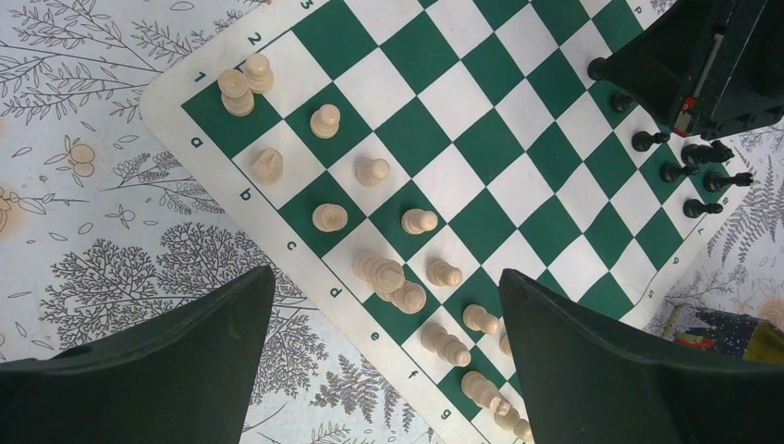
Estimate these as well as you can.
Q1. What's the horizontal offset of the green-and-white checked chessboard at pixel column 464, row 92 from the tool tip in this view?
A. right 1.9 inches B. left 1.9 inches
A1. A. right 1.9 inches

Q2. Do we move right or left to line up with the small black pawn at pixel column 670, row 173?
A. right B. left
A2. A. right

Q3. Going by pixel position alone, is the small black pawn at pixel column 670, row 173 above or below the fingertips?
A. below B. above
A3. B. above

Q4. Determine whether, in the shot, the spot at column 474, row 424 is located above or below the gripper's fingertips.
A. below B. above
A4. A. below

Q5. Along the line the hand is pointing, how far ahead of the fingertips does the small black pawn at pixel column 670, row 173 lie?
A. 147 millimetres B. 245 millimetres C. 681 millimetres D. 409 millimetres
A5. A. 147 millimetres

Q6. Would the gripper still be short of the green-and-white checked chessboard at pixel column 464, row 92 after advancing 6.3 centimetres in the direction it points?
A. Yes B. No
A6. A. Yes

